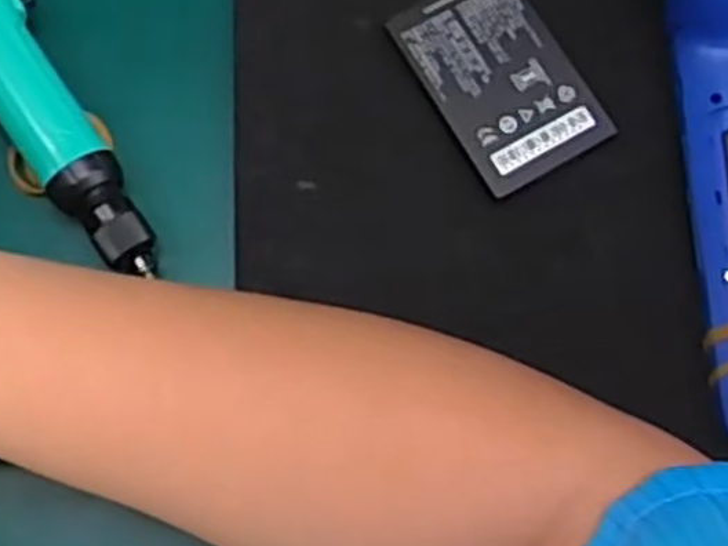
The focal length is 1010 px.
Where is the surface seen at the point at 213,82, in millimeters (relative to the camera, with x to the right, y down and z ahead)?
(-63, -80, 420)

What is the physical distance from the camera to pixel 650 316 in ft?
1.261

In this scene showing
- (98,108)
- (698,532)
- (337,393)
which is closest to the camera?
(698,532)

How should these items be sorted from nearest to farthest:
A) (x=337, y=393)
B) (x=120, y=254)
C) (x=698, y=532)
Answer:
(x=698, y=532)
(x=337, y=393)
(x=120, y=254)

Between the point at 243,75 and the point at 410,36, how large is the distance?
0.233 ft

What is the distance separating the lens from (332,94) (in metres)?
0.412

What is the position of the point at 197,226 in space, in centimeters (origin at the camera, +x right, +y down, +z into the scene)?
(-6.6, -1.9, 40.4)

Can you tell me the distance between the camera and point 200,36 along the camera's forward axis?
426mm

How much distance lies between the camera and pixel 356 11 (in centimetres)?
41.8

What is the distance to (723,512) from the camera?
267mm

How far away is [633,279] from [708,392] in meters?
0.050

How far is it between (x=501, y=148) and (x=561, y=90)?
0.116 feet

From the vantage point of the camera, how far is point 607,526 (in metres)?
0.278

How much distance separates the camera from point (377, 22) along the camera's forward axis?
415 millimetres

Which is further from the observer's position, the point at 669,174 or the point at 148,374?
the point at 669,174

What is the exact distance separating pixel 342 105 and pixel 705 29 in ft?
0.476

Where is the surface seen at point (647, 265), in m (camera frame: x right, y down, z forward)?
(0.110, -0.003, 0.392)

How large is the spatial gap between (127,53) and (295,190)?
0.322ft

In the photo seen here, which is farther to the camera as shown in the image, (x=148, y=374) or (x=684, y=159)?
(x=684, y=159)

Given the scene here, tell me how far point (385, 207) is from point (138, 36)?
13.2 centimetres

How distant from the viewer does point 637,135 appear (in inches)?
16.10

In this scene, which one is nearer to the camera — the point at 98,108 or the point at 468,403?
the point at 468,403

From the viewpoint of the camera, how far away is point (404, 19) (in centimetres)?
41.2
